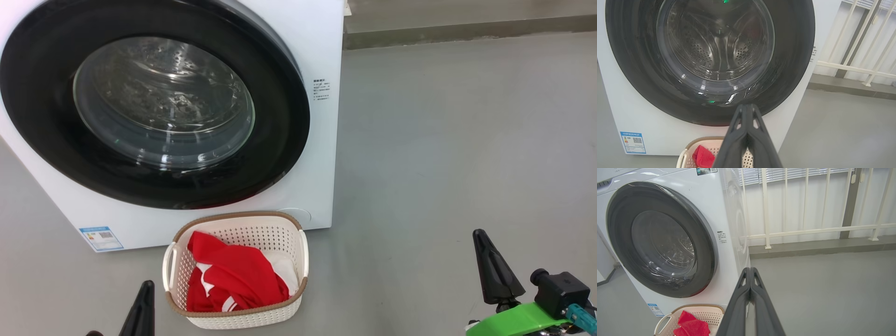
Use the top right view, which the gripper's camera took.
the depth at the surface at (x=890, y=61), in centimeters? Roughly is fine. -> The camera is 149 cm from the surface at (x=890, y=61).
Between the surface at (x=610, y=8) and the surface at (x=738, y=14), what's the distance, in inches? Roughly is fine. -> About 10 in.
